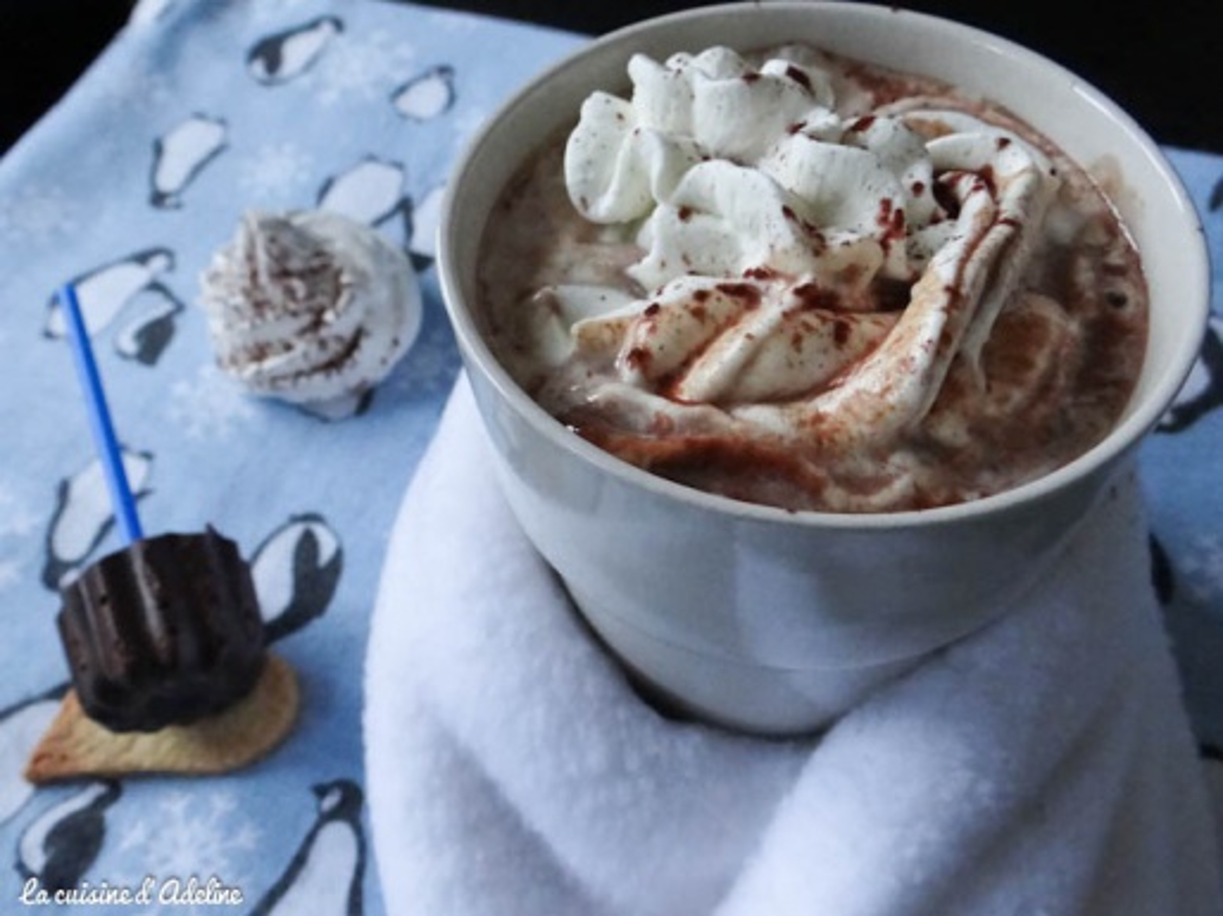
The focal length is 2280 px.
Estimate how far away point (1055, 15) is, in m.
0.561
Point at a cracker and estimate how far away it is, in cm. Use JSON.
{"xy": [172, 741], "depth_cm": 35.4}
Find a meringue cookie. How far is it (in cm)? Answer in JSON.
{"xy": [310, 308], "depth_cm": 39.7}
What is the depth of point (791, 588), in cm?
27.9
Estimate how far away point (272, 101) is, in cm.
45.9
